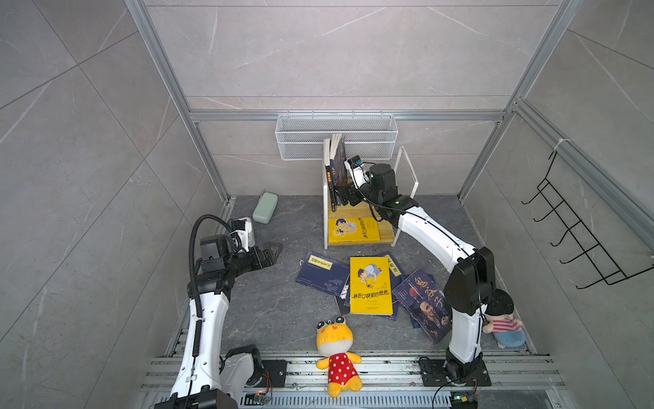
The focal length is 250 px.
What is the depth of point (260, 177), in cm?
119.0
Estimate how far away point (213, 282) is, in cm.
52.7
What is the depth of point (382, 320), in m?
0.853
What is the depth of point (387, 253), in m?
1.004
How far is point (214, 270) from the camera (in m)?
0.580
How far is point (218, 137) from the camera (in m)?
1.022
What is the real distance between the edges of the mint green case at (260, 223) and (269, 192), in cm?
17.8
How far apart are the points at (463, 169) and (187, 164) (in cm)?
119.2
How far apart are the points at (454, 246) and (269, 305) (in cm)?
65.3
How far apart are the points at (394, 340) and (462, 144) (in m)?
0.835
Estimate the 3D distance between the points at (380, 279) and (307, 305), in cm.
27.8
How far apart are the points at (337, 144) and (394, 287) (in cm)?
53.2
